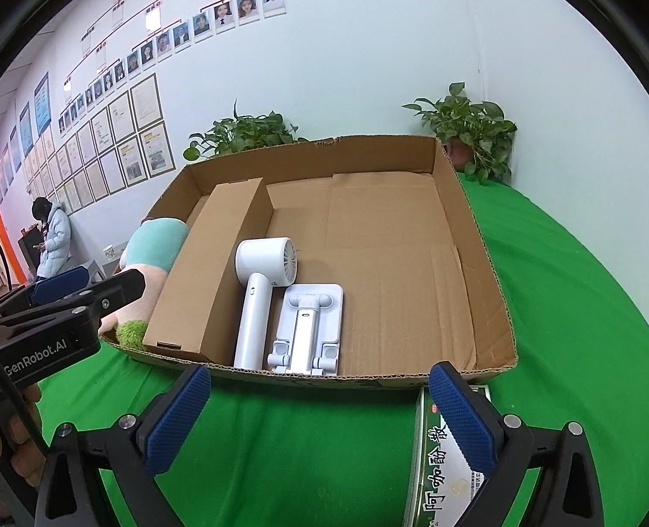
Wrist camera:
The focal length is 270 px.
<question>Which is nearer in depth, the point at (368,356) or the point at (267,452)?</question>
<answer>point at (267,452)</answer>
<question>i need the depth for the point at (374,238)
Use cm. Digits only.</question>
<answer>32.2</answer>
<question>does the point at (133,144) exceed 60 centimetres in distance from the camera
(yes/no)</question>
<answer>Yes</answer>
<question>What's the depth of the point at (305,133) in this frame (cm)? Digits only.</question>
<answer>109.7</answer>
<question>how far away is the point at (255,450) from the camera in this shot
Use cm. Digits only.</question>
<answer>17.6</answer>
<question>Give the depth of the point at (144,150) relative to the camera. Use cm. Digits only.</question>
<answer>120.2</answer>
<question>What is the distance between the point at (133,144) and the point at (255,450), measured point to point (cm)? Digits only.</question>
<answer>174.5</answer>
